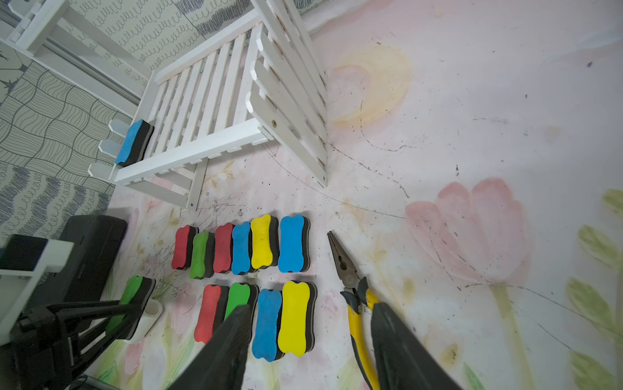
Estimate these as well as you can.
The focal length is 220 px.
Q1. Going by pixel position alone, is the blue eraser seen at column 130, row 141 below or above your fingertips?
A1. above

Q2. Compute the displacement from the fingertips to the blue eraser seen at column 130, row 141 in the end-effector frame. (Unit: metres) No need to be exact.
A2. left by 0.27, up by 0.00, forward by 0.25

